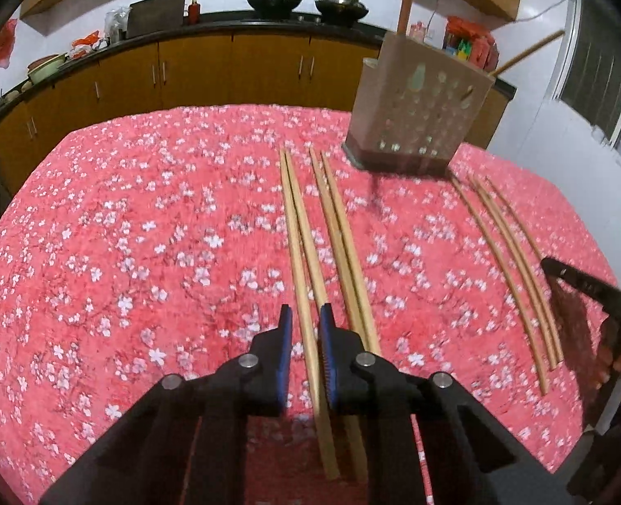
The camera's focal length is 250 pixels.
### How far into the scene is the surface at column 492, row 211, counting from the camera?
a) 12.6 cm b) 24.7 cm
b)

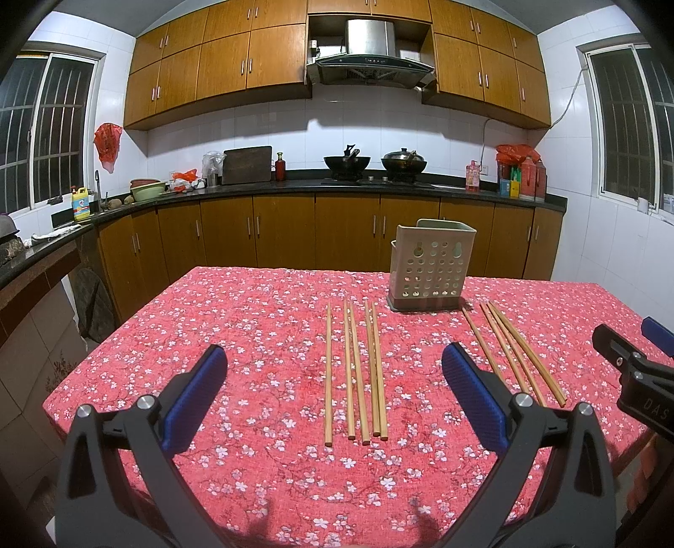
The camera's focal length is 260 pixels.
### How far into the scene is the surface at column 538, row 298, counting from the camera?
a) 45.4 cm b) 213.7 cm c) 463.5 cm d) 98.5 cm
a)

